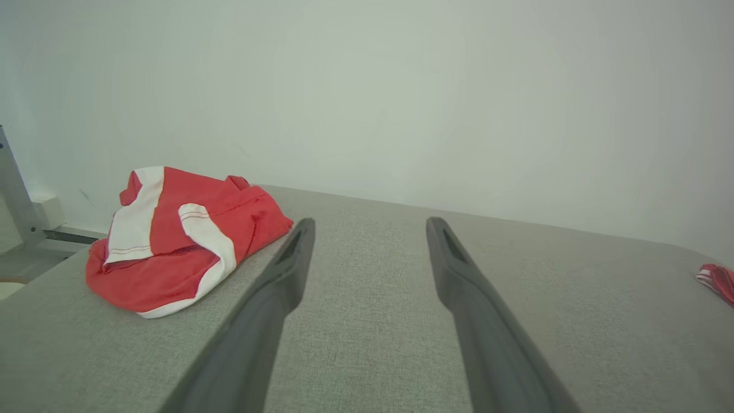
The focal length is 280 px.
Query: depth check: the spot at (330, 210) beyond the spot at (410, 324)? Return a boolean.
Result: true
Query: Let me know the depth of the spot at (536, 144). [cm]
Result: 60.8
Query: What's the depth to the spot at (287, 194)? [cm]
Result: 49.0
